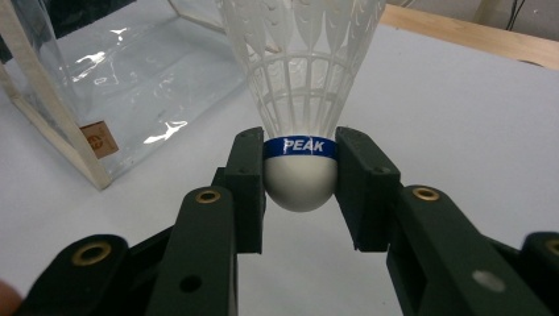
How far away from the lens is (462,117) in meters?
0.266

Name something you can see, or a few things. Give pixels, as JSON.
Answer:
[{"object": "shuttlecock", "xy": [299, 99]}]

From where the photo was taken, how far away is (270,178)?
0.098 meters

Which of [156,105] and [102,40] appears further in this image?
[102,40]

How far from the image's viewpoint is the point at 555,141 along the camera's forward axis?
24.2 centimetres

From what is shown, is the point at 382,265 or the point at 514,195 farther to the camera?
the point at 514,195

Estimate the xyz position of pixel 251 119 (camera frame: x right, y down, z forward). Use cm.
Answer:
(-2.8, -3.8, 28.5)

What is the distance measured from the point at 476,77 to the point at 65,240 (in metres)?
0.410

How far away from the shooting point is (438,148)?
24.7cm

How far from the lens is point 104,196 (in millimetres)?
243

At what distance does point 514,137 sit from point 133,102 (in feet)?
1.231

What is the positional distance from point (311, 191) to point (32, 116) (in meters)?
0.353

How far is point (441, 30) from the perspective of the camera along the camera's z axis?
393 mm

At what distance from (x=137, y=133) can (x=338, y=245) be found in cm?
21.9

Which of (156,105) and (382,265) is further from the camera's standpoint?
(156,105)

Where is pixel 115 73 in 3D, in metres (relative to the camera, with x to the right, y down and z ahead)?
(-0.203, -0.105, 0.354)

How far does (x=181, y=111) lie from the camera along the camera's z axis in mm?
300

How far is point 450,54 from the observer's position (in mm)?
325
